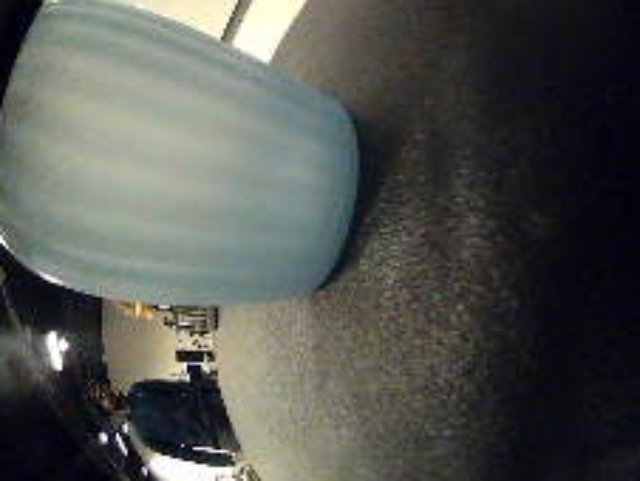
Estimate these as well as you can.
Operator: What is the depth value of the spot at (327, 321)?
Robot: 7.8 centimeters
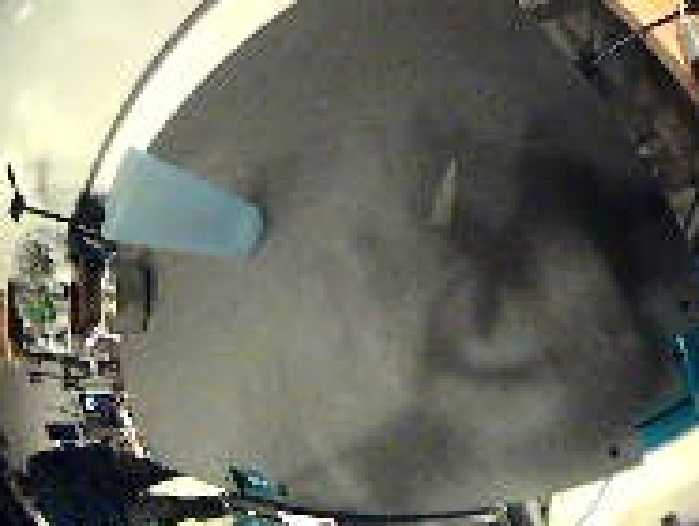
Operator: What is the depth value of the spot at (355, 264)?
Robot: 28.5 centimeters
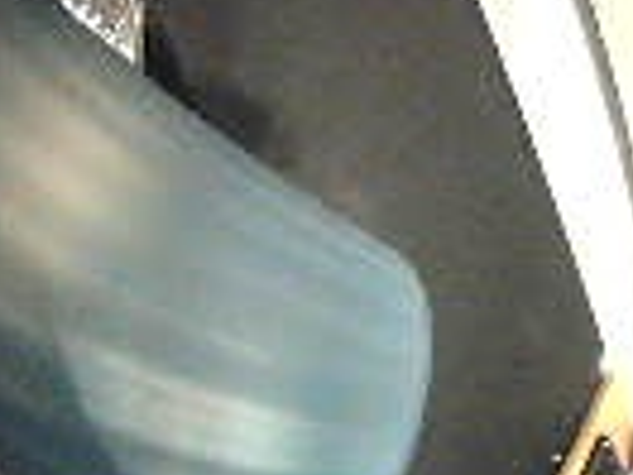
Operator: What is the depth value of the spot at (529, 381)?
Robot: 47.3 centimeters
